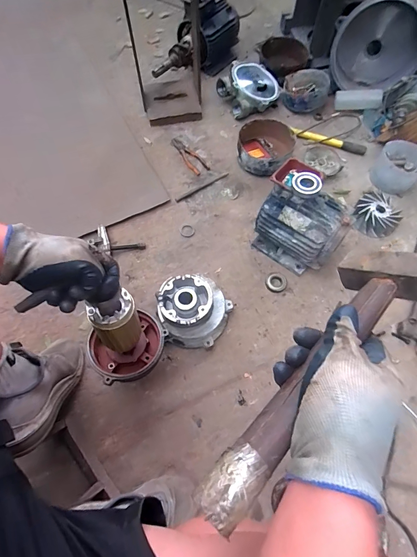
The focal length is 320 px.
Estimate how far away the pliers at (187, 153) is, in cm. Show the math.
Edge pixels: (171, 140), (200, 173)
Physical size parallel to the image plane ≈ 16.0 cm
Size in pixels = √((200 − 171)² + (173 − 140)²) = 44 px
Distance = focal length × physical size ÷ size in pixels = 320 × 16.0 ÷ 44 = 116.4 cm
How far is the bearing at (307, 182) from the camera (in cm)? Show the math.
Edge pixels: (291, 183), (322, 183)
Physical size parallel to the image plane ≈ 7.6 cm
Size in pixels = 322 − 291 = 31 px
Distance = focal length × physical size ÷ size in pixels = 320 × 7.6 ÷ 31 = 78.5 cm
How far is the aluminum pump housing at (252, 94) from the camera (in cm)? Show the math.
Edge pixels: (231, 63), (265, 110)
Physical size parallel to the image plane ≈ 22.5 cm
Size in pixels = √((265 − 231)² + (110 − 63)²) = 58 px
Distance = focal length × physical size ÷ size in pixels = 320 × 22.5 ÷ 58 = 124.1 cm
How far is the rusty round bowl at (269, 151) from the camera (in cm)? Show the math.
Edge pixels: (236, 148), (294, 148)
Physical size parallel to the image plane ≈ 19.9 cm
Size in pixels = 294 − 236 = 58 px
Distance = focal length × physical size ÷ size in pixels = 320 × 19.9 ÷ 58 = 109.8 cm
